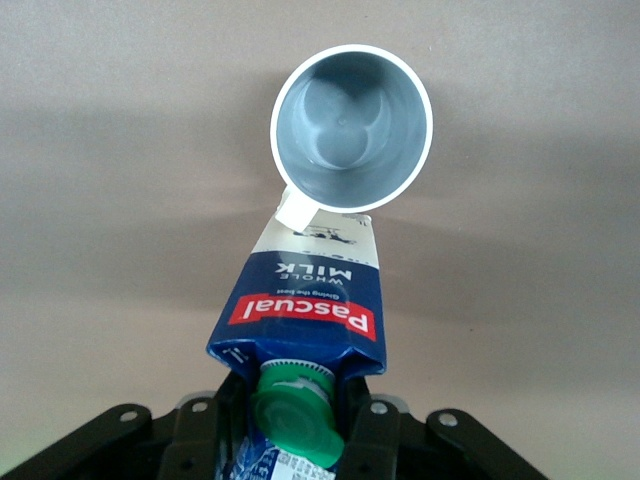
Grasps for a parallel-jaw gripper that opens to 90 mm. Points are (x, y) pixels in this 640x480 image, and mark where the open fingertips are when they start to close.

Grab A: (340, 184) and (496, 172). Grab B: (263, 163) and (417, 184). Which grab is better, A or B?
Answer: B

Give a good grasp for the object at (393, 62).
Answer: [[272, 171], [431, 154]]

